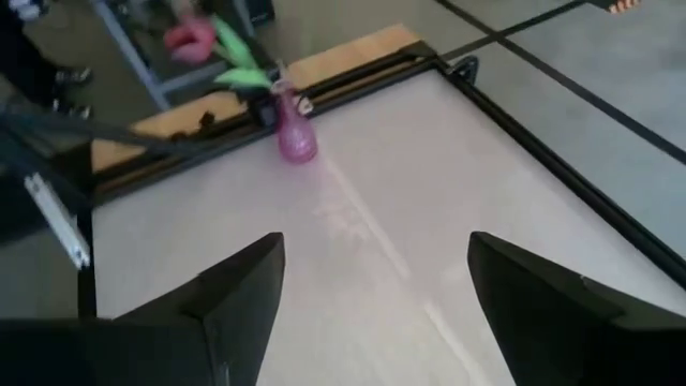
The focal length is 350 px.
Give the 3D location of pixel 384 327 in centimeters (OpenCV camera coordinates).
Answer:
(5.5, 17.8, 44.6)

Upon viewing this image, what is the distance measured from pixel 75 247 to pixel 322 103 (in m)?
0.491

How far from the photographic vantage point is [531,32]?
2.137 m

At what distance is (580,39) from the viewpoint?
80.67 inches

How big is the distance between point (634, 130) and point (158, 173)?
1987mm

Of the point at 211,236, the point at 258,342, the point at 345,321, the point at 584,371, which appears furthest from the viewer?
the point at 211,236

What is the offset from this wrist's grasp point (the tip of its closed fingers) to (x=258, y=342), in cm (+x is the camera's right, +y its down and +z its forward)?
(-3.0, 1.8, -2.7)

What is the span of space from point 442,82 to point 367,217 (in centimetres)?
35.0

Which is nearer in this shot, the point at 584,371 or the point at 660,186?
the point at 584,371

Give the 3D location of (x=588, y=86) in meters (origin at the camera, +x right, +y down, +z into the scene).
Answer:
(1.306, -0.547, 1.813)

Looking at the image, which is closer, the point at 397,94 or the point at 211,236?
the point at 211,236

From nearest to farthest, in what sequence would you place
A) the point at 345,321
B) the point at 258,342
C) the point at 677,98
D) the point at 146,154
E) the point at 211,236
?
1. the point at 258,342
2. the point at 345,321
3. the point at 211,236
4. the point at 146,154
5. the point at 677,98

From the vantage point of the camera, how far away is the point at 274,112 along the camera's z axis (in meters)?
0.637

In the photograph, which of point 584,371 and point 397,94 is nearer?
point 584,371

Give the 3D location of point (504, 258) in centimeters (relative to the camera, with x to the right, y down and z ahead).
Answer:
(4.0, 1.7, 8.6)

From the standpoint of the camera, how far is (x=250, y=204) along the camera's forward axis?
23.00 inches

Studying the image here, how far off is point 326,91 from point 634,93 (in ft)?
6.107

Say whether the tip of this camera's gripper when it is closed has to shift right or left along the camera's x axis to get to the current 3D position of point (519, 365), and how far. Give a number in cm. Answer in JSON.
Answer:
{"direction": "right", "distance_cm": 3.2}

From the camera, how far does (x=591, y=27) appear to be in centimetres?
210.4

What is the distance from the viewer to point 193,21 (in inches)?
14.28

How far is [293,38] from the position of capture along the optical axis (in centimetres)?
238.5

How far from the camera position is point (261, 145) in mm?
662

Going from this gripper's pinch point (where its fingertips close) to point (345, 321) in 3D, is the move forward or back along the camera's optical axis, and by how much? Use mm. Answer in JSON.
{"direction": "forward", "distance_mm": 347}

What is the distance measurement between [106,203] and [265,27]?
7.408 ft

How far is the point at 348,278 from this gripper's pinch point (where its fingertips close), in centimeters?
39.5

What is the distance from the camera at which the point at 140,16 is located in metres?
2.272

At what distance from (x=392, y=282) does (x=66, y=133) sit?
0.526 meters
